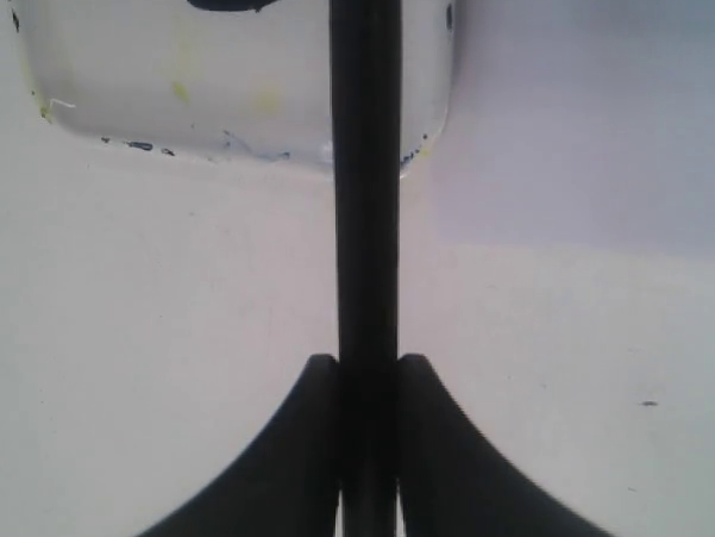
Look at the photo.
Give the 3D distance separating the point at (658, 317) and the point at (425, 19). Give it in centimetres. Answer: ~12.0 centimeters
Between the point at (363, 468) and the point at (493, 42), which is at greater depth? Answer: The point at (493, 42)
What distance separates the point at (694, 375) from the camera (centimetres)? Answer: ~19.4 centimeters
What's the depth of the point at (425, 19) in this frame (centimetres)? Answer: ~17.6 centimeters
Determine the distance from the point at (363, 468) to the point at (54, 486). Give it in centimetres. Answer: ~43.9 centimeters
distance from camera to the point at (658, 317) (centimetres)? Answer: ~19.1 centimeters
